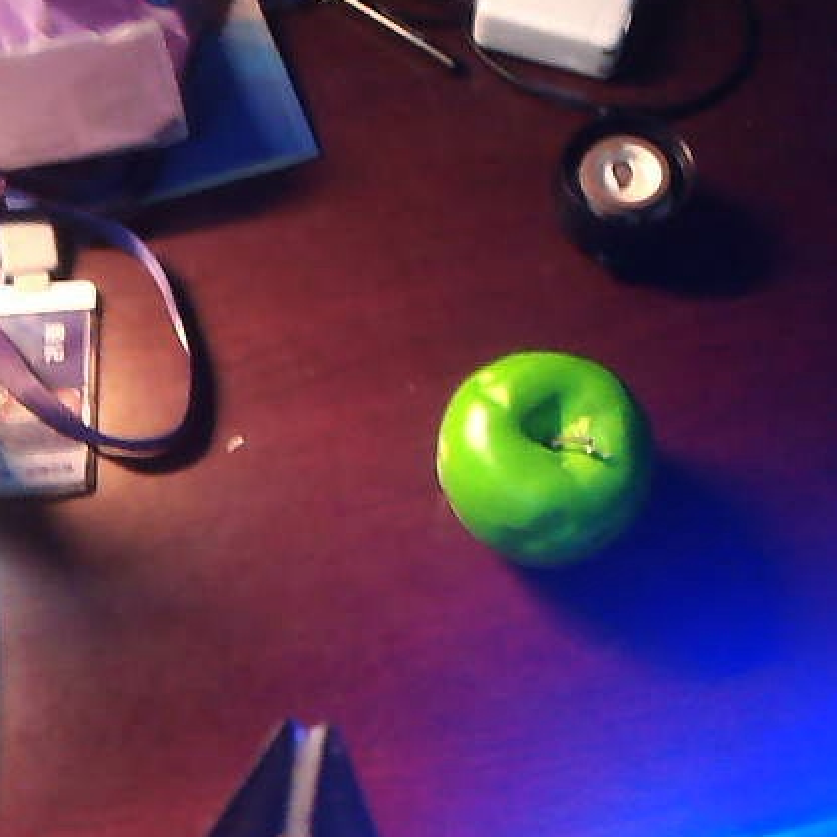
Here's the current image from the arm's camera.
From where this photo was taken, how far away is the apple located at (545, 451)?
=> 31.3 centimetres or so.
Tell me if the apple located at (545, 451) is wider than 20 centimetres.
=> No
